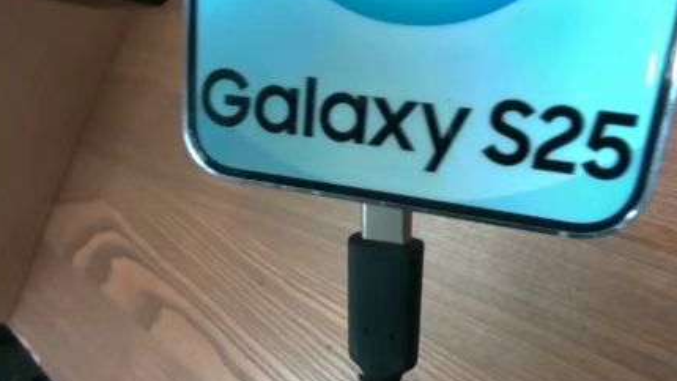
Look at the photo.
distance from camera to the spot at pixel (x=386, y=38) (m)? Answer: 0.071
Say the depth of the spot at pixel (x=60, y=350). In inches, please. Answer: 27.7
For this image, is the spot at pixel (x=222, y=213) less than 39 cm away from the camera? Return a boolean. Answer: false
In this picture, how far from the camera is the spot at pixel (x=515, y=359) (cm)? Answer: 33.2
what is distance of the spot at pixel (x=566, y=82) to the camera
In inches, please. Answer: 2.5
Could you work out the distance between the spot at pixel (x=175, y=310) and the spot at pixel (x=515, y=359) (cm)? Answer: 38.3
